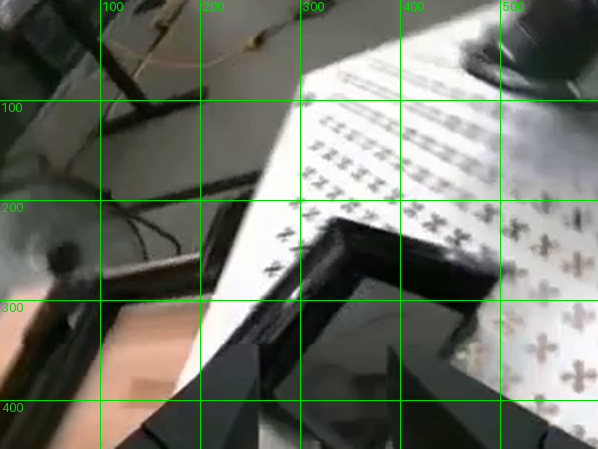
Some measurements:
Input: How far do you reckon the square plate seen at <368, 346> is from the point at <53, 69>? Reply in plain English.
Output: About 4.17 m apart.
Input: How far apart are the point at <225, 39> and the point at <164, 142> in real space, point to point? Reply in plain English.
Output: My estimate is 0.80 m.
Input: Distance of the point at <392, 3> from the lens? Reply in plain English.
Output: Close to 2.73 m.
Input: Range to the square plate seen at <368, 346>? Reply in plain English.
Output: I'd estimate 0.17 m.
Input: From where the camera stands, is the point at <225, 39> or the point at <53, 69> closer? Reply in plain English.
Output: The point at <225, 39>.
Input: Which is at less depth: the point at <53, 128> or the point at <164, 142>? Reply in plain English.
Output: The point at <164, 142> is nearer the lens.
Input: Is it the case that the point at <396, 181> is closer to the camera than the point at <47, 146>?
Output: Yes.
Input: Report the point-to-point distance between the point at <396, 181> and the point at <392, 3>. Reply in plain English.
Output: Estimated: 2.68 m.
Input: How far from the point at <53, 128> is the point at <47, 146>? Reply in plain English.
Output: approx 0.18 m
